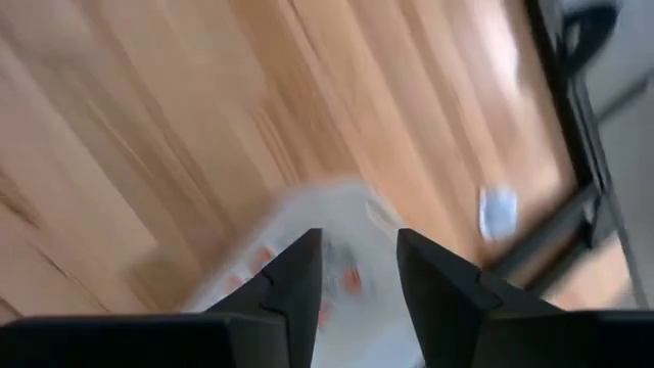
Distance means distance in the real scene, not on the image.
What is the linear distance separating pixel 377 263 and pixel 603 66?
1.104 feet

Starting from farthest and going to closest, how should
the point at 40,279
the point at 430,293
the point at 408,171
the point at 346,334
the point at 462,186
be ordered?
the point at 462,186
the point at 408,171
the point at 346,334
the point at 40,279
the point at 430,293

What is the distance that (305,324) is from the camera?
0.074 m

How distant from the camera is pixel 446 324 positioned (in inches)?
2.80

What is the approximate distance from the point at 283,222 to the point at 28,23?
0.205m

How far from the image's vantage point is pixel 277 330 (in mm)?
53

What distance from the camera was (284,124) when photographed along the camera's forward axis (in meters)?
0.266

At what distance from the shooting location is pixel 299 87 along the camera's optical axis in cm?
26.8

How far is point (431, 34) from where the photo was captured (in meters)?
0.309

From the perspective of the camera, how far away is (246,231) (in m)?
0.263

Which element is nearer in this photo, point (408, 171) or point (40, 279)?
point (40, 279)

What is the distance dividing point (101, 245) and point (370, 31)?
26.7cm

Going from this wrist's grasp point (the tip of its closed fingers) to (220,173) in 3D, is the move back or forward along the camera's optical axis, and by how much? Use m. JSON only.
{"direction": "forward", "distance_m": 0.142}

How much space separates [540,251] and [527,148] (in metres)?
0.122

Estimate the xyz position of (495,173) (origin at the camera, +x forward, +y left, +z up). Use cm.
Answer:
(35.9, -17.6, 1.2)

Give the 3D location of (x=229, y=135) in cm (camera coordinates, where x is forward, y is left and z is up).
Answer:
(25.1, 7.9, 3.7)

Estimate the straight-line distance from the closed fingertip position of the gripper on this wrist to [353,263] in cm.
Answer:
18.4

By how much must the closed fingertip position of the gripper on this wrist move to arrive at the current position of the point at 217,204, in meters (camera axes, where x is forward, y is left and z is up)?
(0.144, 0.099, 0.003)

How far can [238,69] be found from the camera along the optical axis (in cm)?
24.8

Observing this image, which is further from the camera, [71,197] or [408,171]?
[408,171]

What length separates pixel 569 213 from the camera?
0.393 m

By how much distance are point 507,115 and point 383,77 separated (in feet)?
0.515

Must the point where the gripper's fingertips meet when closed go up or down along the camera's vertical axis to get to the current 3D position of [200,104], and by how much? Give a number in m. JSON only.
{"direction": "up", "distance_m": 0.077}

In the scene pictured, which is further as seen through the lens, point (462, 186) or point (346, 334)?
point (462, 186)

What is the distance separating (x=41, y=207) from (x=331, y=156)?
0.671 ft

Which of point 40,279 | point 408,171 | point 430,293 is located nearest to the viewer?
point 430,293

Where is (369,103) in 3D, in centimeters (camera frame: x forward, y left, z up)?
(29.3, -3.2, 7.1)
